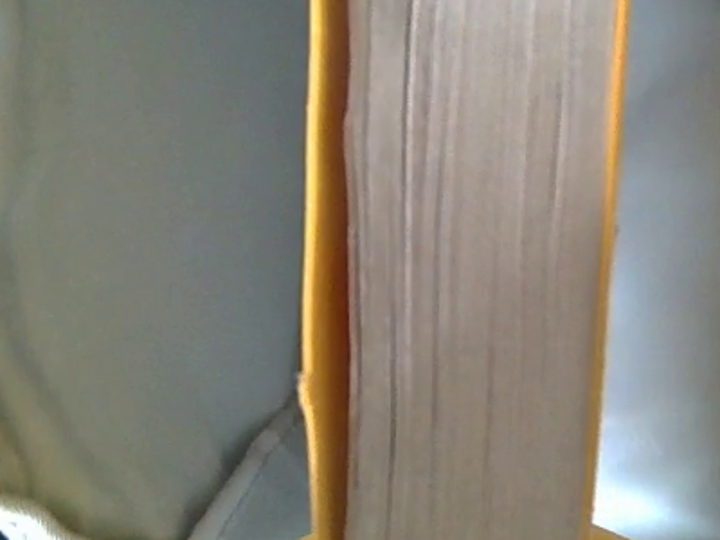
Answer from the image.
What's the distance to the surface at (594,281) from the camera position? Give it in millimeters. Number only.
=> 51
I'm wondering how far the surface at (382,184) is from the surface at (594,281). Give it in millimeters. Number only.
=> 17
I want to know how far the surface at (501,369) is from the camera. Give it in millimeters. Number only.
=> 52
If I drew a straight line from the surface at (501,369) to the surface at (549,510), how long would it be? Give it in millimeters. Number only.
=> 11
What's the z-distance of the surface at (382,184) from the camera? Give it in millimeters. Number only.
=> 52
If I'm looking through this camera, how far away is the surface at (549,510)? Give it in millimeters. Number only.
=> 52
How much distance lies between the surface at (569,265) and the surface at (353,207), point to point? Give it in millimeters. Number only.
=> 16
